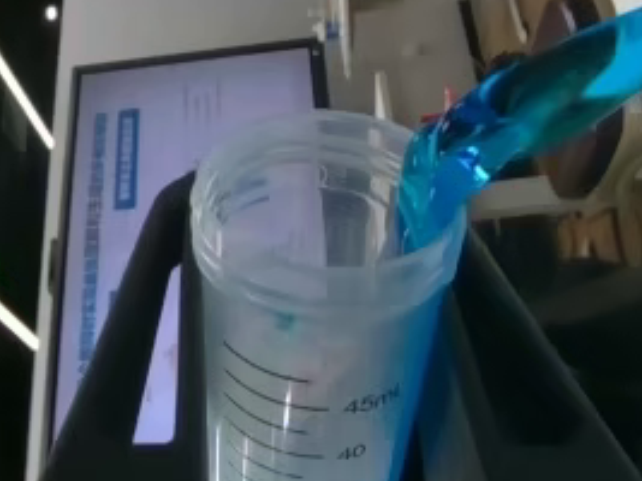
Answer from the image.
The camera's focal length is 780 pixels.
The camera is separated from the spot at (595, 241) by 98 inches.
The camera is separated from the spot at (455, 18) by 153 inches.
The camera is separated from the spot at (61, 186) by 134 inches.
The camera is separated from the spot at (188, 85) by 136 inches.
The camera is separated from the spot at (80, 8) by 152 inches.
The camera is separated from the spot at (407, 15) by 154 inches.
